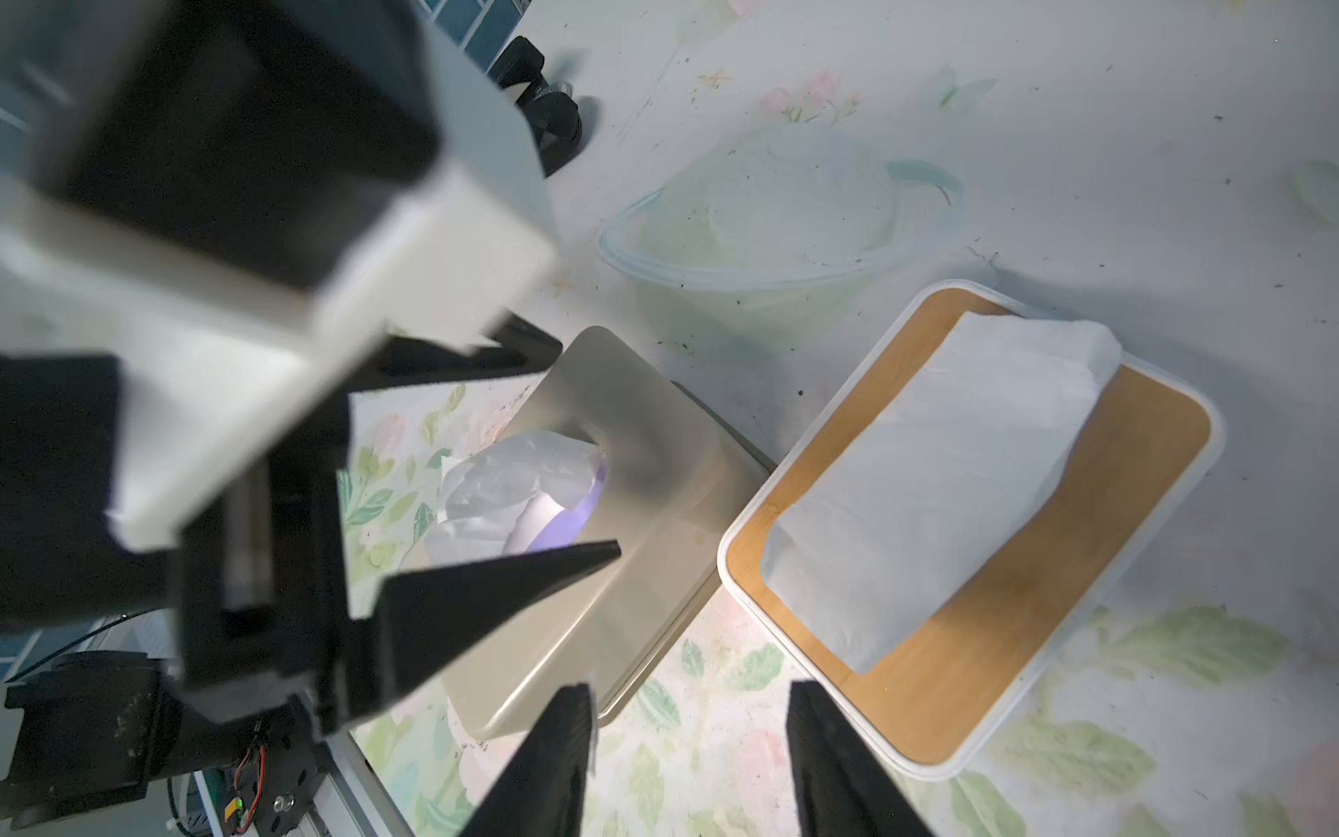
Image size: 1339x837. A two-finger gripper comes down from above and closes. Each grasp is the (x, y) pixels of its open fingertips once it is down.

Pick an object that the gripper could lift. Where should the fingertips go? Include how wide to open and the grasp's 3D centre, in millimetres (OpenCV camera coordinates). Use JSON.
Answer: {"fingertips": [[845, 425], [1036, 564]], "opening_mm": 79, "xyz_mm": [99, 20, 183]}

